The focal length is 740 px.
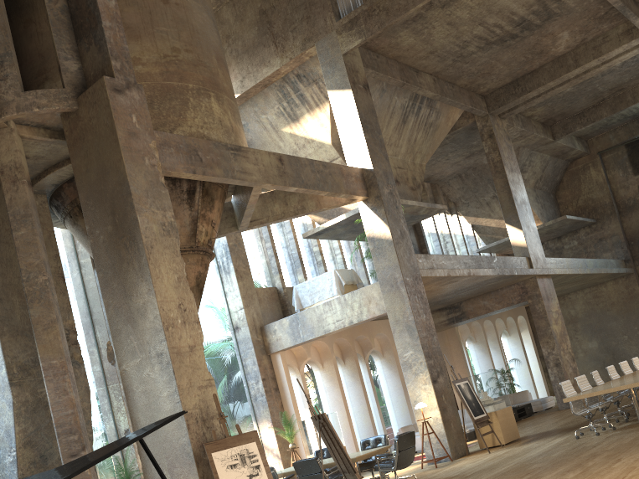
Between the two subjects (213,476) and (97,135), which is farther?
(97,135)

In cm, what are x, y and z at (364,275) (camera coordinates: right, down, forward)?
(136, 108, 2221)

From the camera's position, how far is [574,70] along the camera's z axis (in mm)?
20526

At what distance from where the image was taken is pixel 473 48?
62.2ft

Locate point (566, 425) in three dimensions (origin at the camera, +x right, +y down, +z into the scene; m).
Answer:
(5.30, 3.97, 15.28)

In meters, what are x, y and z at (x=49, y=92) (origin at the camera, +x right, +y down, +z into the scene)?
(-3.59, -1.93, 10.28)

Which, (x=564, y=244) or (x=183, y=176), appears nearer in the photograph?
(x=183, y=176)

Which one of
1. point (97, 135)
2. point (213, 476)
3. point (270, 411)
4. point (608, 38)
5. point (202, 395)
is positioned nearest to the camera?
point (213, 476)

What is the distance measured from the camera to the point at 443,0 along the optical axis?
1636 centimetres

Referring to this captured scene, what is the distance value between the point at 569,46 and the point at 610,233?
34.9 feet

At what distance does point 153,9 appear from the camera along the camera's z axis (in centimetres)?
1287

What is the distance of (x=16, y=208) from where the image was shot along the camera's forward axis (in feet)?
33.2

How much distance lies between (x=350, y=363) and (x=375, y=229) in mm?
5810

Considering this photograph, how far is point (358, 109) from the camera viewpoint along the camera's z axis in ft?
52.5

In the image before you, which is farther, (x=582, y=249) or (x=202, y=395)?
(x=582, y=249)

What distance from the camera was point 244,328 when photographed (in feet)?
58.8

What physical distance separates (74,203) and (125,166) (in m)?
3.39

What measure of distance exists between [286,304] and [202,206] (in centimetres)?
642

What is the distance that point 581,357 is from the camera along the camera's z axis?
29.0 metres

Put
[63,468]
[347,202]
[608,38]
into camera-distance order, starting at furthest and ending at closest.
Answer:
[608,38] > [347,202] > [63,468]

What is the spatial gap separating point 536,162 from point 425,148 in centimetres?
781

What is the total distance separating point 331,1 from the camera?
16.5 m

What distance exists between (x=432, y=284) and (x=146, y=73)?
8.11 metres
